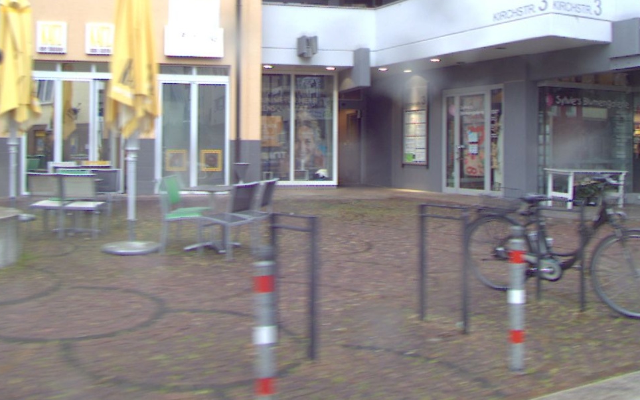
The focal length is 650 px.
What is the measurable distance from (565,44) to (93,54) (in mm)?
9799

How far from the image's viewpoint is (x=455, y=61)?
15.9 meters

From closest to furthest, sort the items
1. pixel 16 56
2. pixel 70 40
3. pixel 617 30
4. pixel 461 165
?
pixel 16 56 < pixel 617 30 < pixel 70 40 < pixel 461 165

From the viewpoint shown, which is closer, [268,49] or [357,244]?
[357,244]

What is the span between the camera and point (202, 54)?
47.4 feet

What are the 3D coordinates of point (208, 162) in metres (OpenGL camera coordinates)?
(-2.57, 0.82, -14.83)

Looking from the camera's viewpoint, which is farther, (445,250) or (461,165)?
(461,165)

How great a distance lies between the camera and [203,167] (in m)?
14.9

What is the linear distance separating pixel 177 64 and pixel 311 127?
452 centimetres

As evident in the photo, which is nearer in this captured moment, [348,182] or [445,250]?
[445,250]

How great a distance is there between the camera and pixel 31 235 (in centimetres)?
834

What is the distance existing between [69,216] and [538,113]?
33.5 feet

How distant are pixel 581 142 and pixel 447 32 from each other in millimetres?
4067

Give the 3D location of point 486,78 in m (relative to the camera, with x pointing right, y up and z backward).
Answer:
(3.73, 2.65, -15.06)

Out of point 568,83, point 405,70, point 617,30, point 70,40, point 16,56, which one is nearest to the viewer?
point 16,56

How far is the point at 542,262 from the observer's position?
245 inches

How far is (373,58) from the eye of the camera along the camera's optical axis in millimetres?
16043

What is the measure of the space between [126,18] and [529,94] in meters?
9.68

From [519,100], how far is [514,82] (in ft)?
1.30

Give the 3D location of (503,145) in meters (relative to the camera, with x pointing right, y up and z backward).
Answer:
(3.97, 1.16, -14.71)

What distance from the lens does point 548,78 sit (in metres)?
14.3

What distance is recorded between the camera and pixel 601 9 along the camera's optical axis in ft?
41.1

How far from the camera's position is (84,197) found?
9.39 metres
